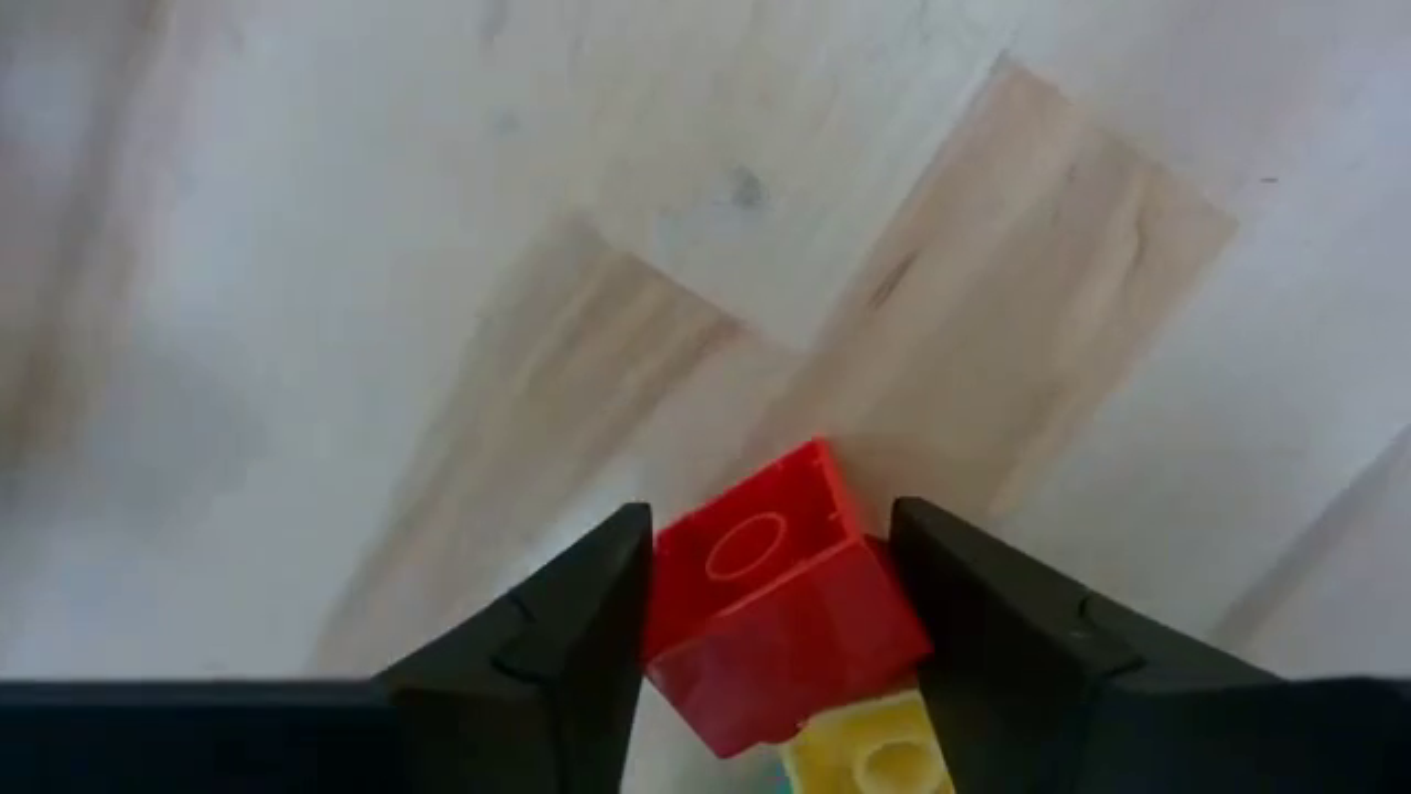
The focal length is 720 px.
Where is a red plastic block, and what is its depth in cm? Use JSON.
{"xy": [785, 631], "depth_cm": 8.7}
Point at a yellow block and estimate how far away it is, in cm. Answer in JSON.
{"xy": [865, 750], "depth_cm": 9.8}
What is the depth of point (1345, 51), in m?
0.092
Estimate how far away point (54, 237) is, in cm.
10.0
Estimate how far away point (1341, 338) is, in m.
0.104
